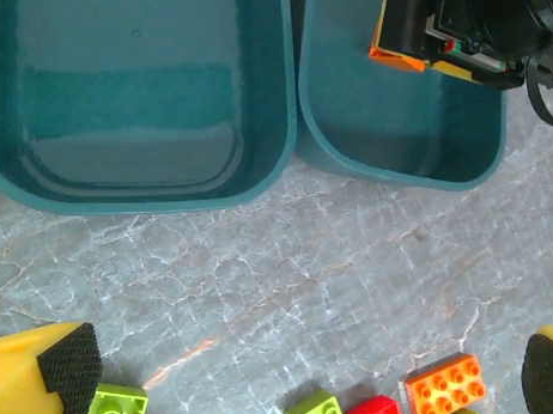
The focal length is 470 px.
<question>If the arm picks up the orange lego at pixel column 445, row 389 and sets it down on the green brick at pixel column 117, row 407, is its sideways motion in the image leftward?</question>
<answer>yes</answer>
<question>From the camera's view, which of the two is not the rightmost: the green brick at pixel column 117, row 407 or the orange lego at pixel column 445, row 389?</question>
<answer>the green brick</answer>
